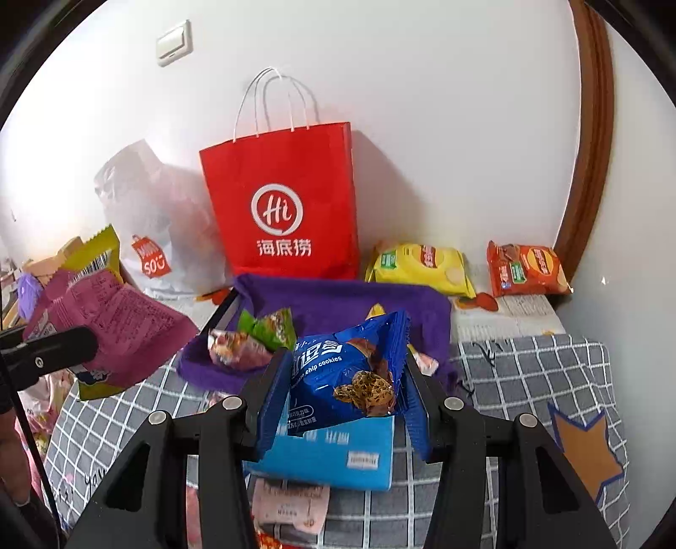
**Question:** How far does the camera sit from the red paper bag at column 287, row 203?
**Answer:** ~14.2 inches

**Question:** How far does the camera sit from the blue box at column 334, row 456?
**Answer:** ~7.3 inches

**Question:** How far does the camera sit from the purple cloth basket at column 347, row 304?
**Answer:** ~16.4 inches

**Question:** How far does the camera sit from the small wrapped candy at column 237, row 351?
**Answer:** ~11.5 inches

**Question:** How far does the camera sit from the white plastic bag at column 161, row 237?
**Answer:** ~14.2 inches

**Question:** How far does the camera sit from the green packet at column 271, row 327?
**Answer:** ~13.1 inches

